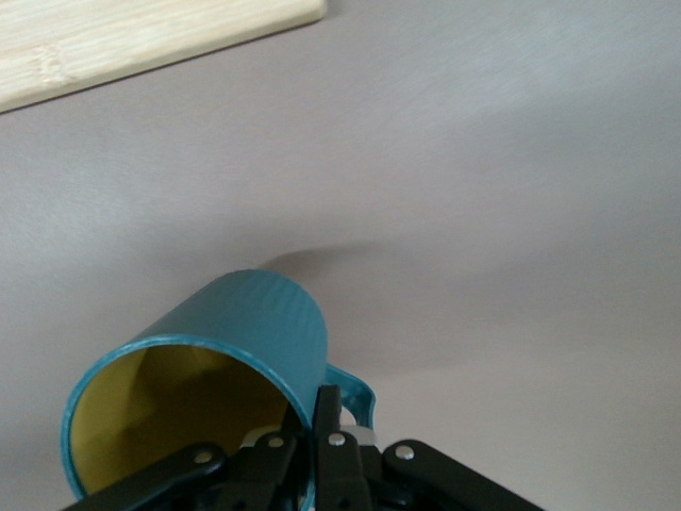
Say the depth of the spot at (142, 346). Report lengths in inches. Return JSON.
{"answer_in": 5}
Say the depth of the spot at (350, 367). Report lengths in inches. Return JSON.
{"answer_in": 10}
Say the depth of the spot at (182, 46). Report lengths in inches. Return JSON.
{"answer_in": 8}
Say the depth of the spot at (184, 83). Report lengths in inches. Return JSON.
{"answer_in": 9}
Say the depth of the spot at (145, 367). Report lengths in inches. Return JSON.
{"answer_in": 7}
